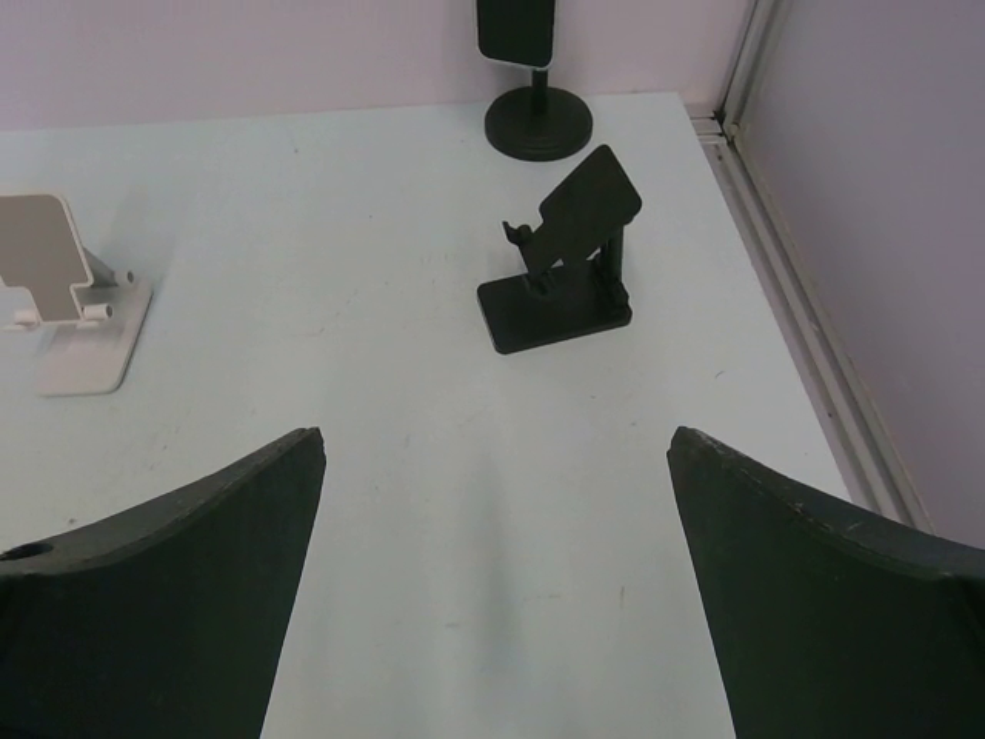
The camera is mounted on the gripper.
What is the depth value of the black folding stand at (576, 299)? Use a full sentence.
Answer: Relative to the camera, the black folding stand at (576, 299) sits at a depth of 48.8 cm.
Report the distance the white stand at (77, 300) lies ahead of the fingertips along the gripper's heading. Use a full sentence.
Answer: Counting only the direction the gripper points, the white stand at (77, 300) is ahead of the jaw tips by 23.3 cm.
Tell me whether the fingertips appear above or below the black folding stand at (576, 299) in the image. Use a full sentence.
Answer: In the image, the fingertips are below the black folding stand at (576, 299).
